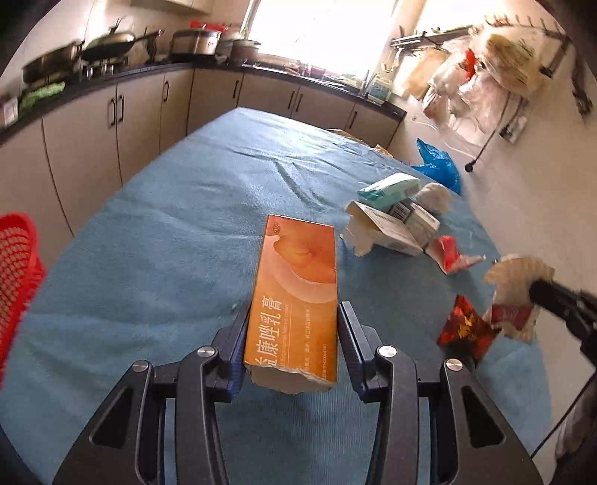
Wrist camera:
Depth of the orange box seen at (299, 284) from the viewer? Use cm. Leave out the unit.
11.4
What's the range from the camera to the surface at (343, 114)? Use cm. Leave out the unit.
131.2
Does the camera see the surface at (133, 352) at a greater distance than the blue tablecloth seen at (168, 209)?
No
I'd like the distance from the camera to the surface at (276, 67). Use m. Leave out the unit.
1.405
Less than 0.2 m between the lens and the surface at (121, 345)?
Yes
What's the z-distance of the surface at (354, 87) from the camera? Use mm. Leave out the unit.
1559
